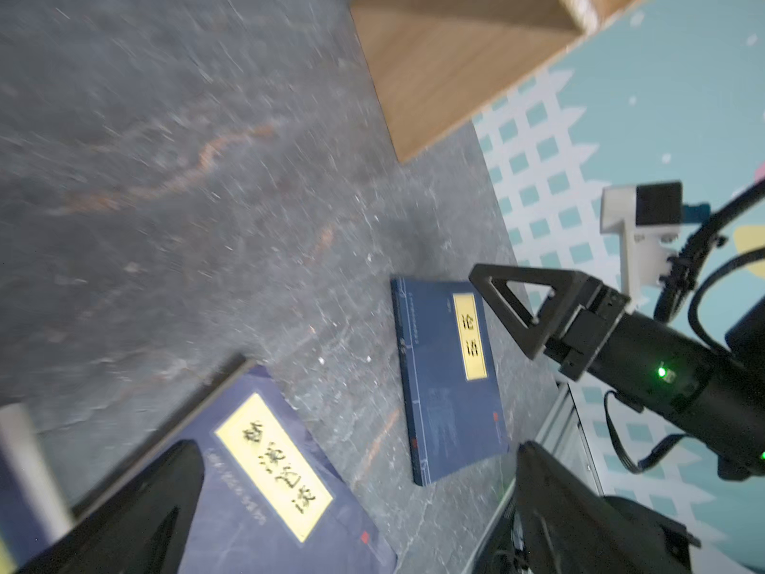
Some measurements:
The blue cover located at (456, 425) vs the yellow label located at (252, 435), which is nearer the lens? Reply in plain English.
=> The yellow label is closest.
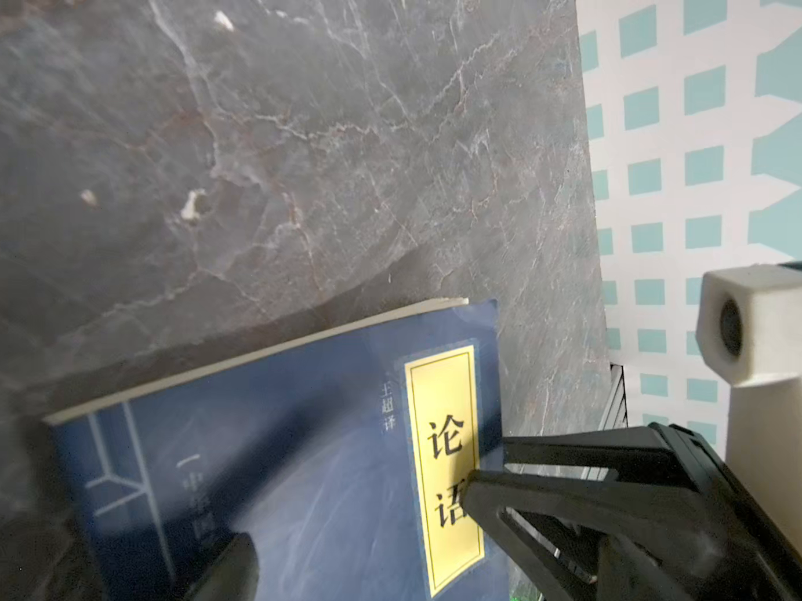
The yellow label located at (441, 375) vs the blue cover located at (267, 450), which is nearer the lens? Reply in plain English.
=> The blue cover is closest.
